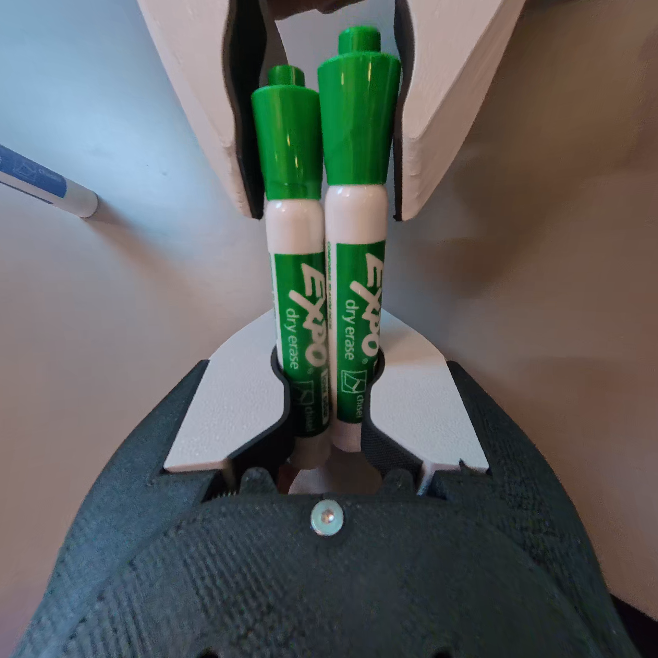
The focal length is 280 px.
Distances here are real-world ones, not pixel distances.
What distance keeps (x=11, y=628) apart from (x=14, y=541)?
2.20 inches

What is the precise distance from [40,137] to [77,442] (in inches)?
7.90

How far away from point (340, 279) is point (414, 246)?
0.091 m

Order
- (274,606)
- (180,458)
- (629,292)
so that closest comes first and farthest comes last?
(274,606) < (180,458) < (629,292)

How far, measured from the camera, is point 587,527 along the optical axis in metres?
0.139

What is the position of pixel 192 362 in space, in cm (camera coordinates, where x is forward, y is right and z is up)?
(16.7, -8.2, -2.0)

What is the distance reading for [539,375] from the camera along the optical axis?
143 mm

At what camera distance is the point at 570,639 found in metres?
0.038

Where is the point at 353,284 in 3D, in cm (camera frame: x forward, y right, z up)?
(7.8, 0.7, 1.3)

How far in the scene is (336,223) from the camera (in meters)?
0.073

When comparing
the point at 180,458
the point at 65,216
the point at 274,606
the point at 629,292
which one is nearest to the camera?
the point at 274,606

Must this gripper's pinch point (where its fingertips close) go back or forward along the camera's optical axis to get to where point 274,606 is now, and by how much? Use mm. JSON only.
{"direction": "back", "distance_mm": 104}

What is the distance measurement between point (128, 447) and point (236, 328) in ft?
0.337

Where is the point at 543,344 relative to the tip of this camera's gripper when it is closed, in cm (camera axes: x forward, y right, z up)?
(-0.2, 11.1, -1.7)

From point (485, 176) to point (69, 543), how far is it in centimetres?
20.2

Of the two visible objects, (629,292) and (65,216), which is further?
(65,216)

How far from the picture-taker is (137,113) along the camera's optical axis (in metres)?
0.173

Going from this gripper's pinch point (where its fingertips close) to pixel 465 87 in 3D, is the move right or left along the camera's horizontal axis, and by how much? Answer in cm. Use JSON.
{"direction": "right", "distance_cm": 2.9}

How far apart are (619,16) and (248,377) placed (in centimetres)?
24.9

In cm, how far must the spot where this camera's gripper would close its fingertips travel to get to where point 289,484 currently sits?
9.9

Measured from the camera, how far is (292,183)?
7.1 centimetres

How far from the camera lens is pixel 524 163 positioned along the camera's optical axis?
0.474 feet

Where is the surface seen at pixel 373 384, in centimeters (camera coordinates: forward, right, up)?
(8.5, 1.4, -1.7)

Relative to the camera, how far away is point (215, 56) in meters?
0.061

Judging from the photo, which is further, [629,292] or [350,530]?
[629,292]

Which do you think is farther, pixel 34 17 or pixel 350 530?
pixel 34 17

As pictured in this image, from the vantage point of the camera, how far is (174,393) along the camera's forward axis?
0.263 ft
